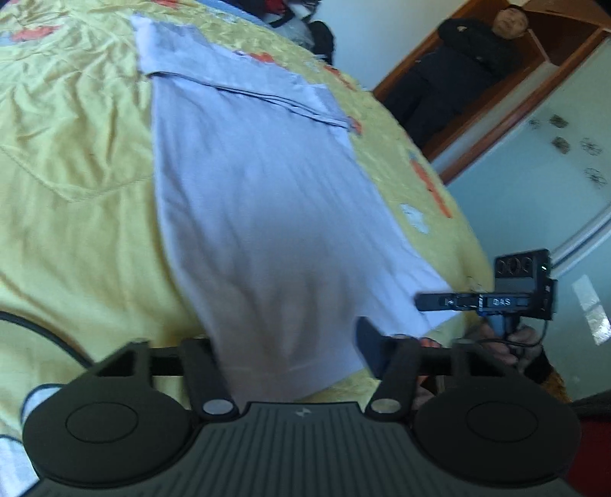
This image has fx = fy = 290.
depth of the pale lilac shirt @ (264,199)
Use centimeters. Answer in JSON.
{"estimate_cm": 22.4}
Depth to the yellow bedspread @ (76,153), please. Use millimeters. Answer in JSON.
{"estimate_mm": 133}
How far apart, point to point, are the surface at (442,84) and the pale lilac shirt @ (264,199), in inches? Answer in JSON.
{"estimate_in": 56.2}
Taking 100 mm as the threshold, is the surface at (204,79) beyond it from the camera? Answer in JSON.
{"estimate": true}
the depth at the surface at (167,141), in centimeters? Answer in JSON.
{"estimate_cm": 18.7}
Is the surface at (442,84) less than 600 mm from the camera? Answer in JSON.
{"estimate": false}
